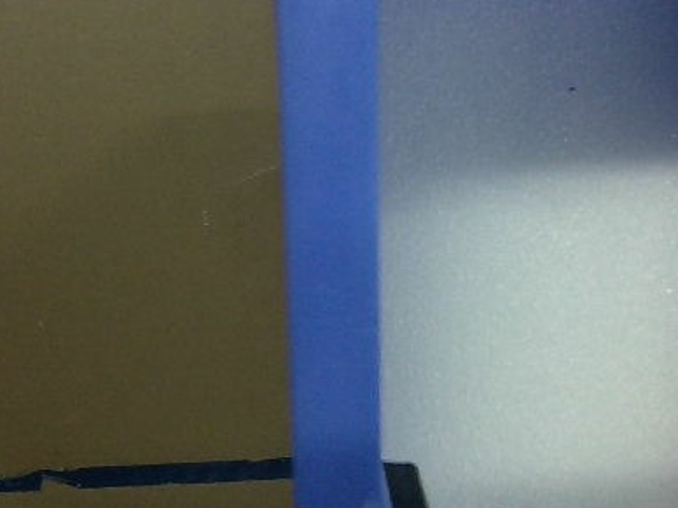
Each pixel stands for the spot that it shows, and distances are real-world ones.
dist pixel (254,112) to pixel (588,294)? about 13.8 centimetres
Taking pixel (586,397) as the reference, how far behind it is pixel (79,466) in depth? about 4.6 centimetres
I need to know: is pixel (588,294) over 40 centimetres from the camera? no
